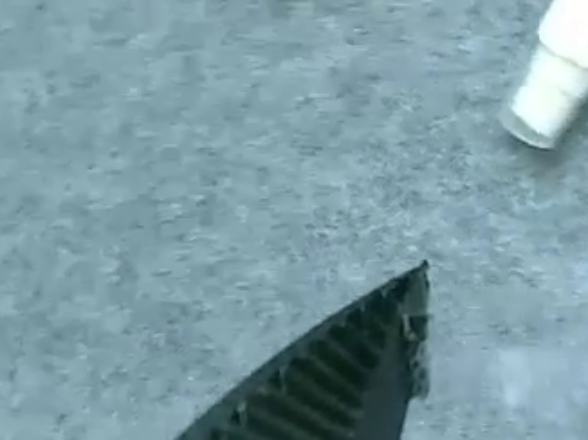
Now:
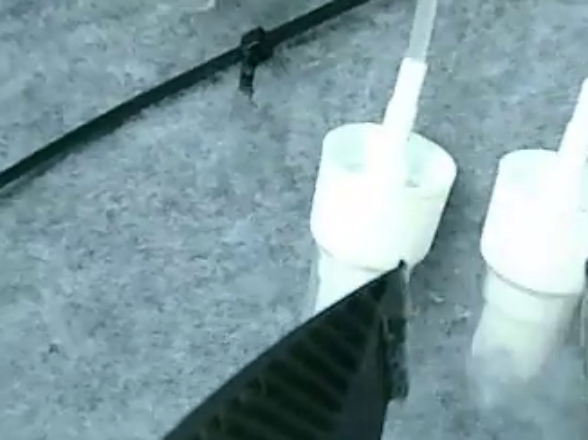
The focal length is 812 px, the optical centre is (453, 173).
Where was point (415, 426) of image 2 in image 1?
[543, 230]
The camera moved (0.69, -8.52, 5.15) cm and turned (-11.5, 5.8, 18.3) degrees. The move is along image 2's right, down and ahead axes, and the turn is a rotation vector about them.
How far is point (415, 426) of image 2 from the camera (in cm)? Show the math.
In image 1: (543, 230)
Lens distortion: small
Without the rotation = (543, 230) rotated by (11.5, -5.8, -18.3) degrees = (449, 51)
Disparity in y = 51 - 426 = -375 px
Pixels from centre = 51 - 173 = -122 px
Depth = (focal length * move down - pixels from centre * move ahead) / disparity = (812 * (-8.52) - (-122) * 5.15) / (-375) = (-6918.24 - (-628.3)) / (-375) = -6289.94 / (-375) = 16.8 cm
